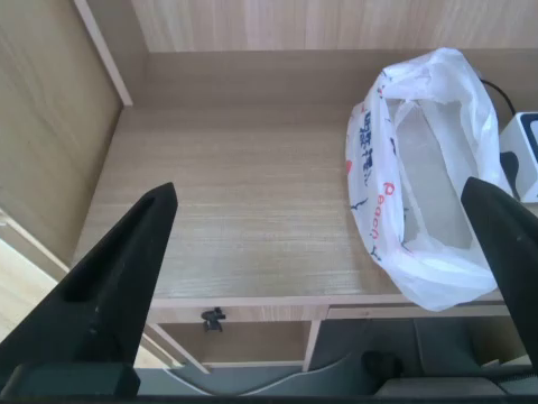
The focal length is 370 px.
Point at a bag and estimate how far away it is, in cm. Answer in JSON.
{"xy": [421, 135], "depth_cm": 56.5}
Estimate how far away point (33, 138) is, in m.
0.42
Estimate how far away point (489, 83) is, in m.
0.64
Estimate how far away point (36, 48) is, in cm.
41.7
